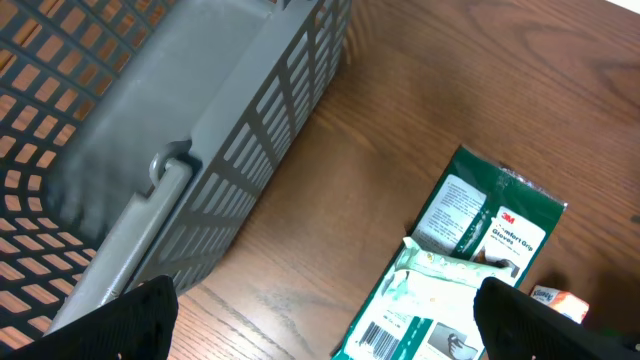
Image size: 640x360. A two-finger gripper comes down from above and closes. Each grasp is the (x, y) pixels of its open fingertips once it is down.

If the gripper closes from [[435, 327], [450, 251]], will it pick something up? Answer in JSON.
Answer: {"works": true}

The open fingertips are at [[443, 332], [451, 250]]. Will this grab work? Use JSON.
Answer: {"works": true}

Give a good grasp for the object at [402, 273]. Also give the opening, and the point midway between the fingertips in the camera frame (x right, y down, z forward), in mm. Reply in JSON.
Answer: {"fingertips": [[437, 330], [456, 250]], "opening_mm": 90, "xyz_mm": [138, 121, 359]}

